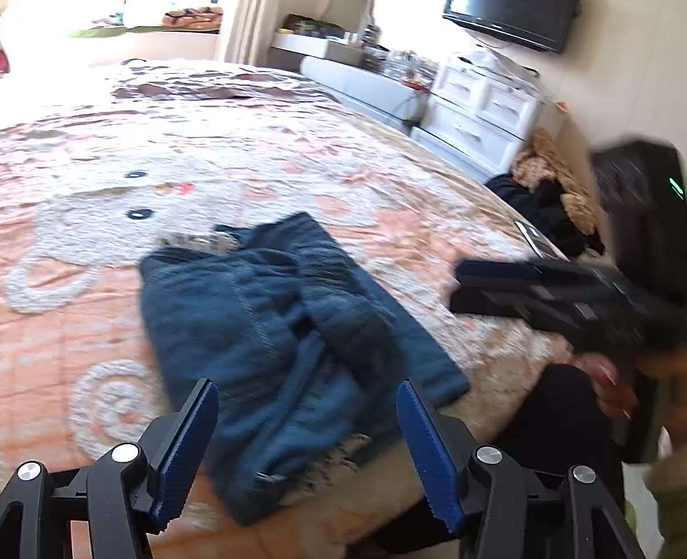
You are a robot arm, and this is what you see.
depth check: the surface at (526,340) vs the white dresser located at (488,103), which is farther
I'd go with the white dresser located at (488,103).
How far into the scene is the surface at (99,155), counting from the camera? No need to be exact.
Roughly 42 centimeters from the viewpoint.
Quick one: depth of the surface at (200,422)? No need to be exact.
Its depth is about 9 centimeters.
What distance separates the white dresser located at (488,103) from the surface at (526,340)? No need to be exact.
About 134 centimeters.
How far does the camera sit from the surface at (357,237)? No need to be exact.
Looks like 41 centimeters.
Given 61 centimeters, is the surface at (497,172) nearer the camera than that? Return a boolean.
False
